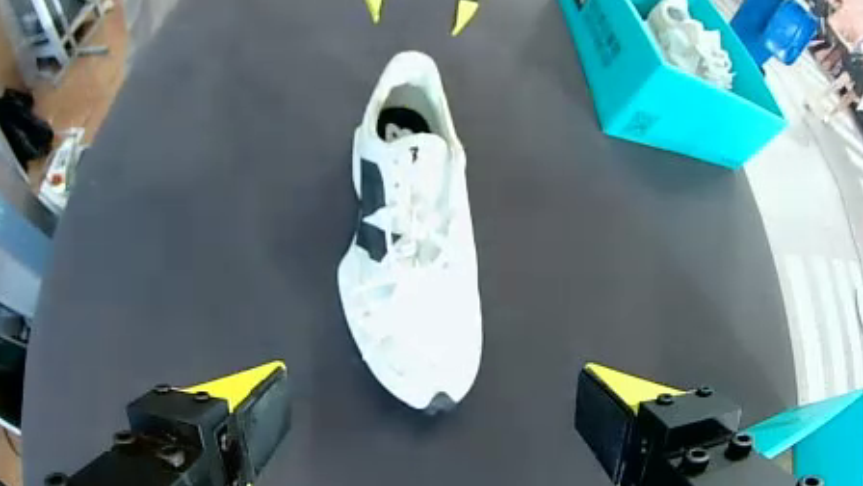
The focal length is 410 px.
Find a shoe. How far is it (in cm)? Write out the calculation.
Position in the image: (413, 234)
Edge pixels: (353, 237), (472, 228)
Size in the image = sqrt((472 - 353)^2 + (237 - 228)^2) = 119 px
Physical size ≈ 9.2 cm
Distance = focal length * physical size / size in the image = 410 * 9.2 / 119 = 31.7 cm
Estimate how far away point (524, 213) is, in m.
0.420
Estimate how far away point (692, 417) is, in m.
0.064
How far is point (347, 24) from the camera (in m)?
0.502
